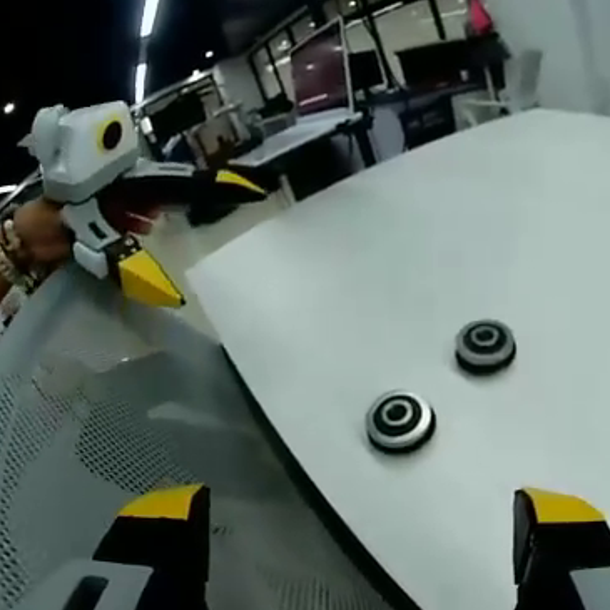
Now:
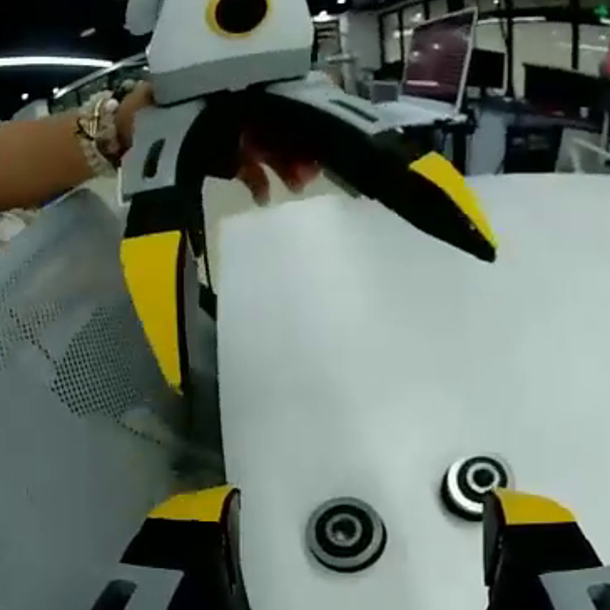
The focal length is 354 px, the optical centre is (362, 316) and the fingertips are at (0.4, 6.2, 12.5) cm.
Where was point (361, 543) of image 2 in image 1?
[414, 419]
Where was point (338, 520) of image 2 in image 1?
[390, 407]
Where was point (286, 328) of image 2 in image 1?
[280, 312]
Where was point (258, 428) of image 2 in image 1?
[290, 385]
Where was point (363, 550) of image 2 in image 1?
[417, 424]
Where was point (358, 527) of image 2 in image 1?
[408, 407]
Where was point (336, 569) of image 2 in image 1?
[401, 450]
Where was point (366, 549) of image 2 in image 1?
[420, 422]
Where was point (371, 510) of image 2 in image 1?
[412, 394]
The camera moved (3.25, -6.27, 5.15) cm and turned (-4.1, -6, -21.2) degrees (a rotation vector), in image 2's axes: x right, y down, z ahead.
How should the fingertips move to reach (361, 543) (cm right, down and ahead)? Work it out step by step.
In image 1: (414, 419)
Lens distortion: too large to triangulate
Estimated depth ≈ 15.9 cm
Right of the camera ≈ 0.0 cm
Down from the camera ≈ 12.0 cm
From the fingertips = (right, down, depth) − fingertips = (0.0, 12.0, 15.9) − (0.4, 6.2, 12.5) = (-0.4, 5.8, 3.4) cm
Is that point where the fingertips would close? no
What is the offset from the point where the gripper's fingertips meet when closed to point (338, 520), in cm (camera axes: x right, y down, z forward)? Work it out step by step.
In image 1: (390, 407)
Lens distortion: too large to triangulate
Estimated depth ≈ 16.8 cm
Right of the camera ≈ -1.3 cm
Down from the camera ≈ 11.0 cm
From the fingertips = (right, down, depth) − fingertips = (-1.3, 11.0, 16.8) − (0.4, 6.2, 12.5) = (-1.7, 4.8, 4.3) cm
Is that point where the fingertips would close? no
